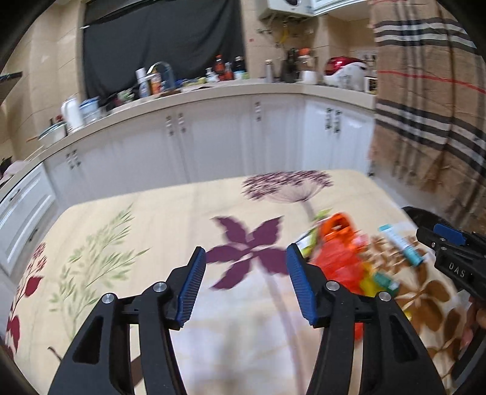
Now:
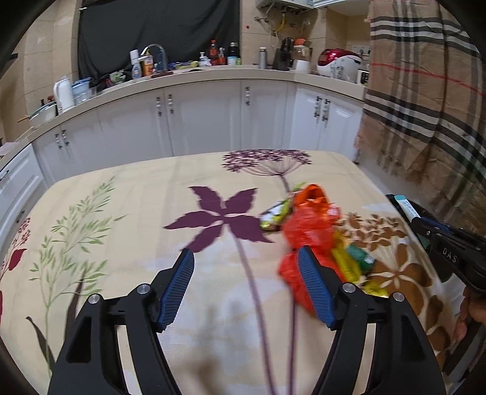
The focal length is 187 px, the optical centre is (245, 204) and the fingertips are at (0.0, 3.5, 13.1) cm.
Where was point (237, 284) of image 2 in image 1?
[268, 318]
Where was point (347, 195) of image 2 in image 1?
[369, 217]
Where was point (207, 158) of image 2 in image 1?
[227, 185]
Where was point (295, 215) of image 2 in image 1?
[323, 246]
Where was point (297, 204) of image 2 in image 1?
[323, 234]
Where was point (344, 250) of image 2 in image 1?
[371, 279]
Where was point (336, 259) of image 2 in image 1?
[364, 290]
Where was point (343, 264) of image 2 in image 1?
[371, 293]
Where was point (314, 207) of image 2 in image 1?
[341, 238]
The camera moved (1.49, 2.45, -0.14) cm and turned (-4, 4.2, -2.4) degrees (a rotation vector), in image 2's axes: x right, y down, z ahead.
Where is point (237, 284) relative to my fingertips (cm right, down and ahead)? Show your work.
In image 1: (268, 318)
Lens distortion: too large to triangulate
Estimated depth ~ 16.0 cm
Right of the camera ~ -0.8 cm
Down from the camera ~ 7.3 cm
Offset = (right, down, depth) - fingertips = (-0.8, 7.3, 16.0) - (0.0, 3.5, 13.1) = (-0.8, 3.8, 2.9) cm
If I closed now, would that point be between the fingertips? no
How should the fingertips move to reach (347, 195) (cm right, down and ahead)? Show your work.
In image 1: (369, 217)
Lens distortion: too large to triangulate
Estimated depth ~ 25.8 cm
Right of the camera ~ 15.7 cm
Down from the camera ~ -1.3 cm
Offset = (right, down, depth) - fingertips = (15.7, -1.3, 25.8) - (0.0, 3.5, 13.1) = (15.7, -4.8, 12.7) cm
If I closed now, would that point be between the fingertips? no
